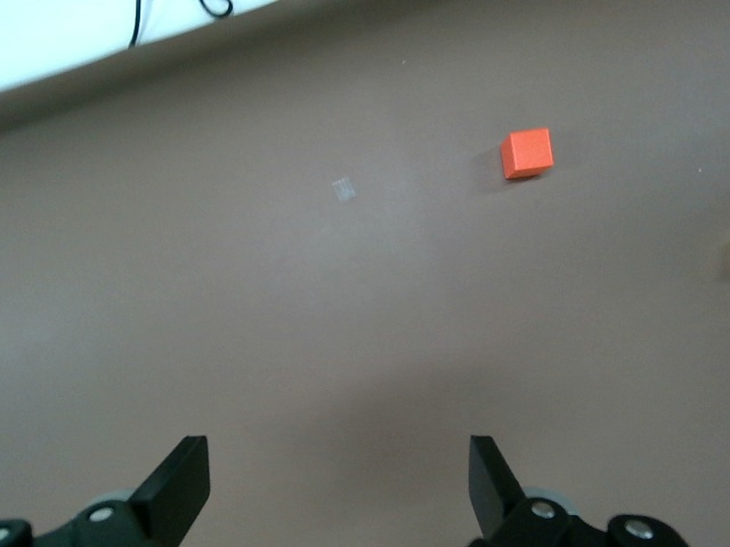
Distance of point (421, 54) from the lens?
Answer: It's about 603 mm away.
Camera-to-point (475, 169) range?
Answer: The depth is 603 mm.
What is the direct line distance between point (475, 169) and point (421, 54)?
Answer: They're about 175 mm apart.
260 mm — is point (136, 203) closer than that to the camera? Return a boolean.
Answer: false
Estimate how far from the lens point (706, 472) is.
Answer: The depth is 597 mm.
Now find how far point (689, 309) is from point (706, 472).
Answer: Roughly 223 mm in a straight line.
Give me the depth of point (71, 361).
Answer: Approximately 625 mm.
